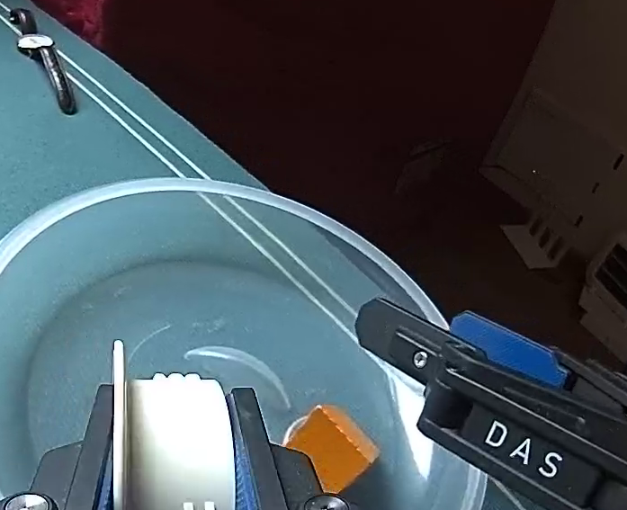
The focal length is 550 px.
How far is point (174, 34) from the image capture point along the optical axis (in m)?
0.502

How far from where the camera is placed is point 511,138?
1832 millimetres

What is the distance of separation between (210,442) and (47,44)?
41.1cm

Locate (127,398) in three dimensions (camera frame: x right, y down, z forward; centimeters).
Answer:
(-3.6, 2.8, 10.1)

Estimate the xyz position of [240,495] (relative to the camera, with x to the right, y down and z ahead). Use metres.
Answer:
(-0.011, 0.043, 0.092)

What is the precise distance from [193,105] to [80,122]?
0.256 metres

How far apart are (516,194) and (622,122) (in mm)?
490

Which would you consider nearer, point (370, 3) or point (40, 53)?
point (40, 53)

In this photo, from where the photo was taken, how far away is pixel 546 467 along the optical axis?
146mm

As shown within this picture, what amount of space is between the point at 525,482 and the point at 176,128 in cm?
33.0

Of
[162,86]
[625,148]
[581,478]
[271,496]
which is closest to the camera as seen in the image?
[271,496]

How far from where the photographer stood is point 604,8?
4.674 ft

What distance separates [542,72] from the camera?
65.23 inches

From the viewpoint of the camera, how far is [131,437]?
0.095 metres

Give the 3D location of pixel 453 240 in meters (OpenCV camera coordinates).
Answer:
(0.439, -0.044, 1.678)

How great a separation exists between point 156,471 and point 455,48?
3.620 feet

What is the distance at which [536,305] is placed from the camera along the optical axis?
1.610m

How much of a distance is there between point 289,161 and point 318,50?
185 mm

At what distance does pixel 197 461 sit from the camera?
0.096 meters

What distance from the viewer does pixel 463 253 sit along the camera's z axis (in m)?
1.649

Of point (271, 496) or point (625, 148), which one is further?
point (625, 148)

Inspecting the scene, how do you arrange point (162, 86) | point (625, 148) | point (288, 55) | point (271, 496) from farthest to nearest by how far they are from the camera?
point (625, 148), point (288, 55), point (162, 86), point (271, 496)
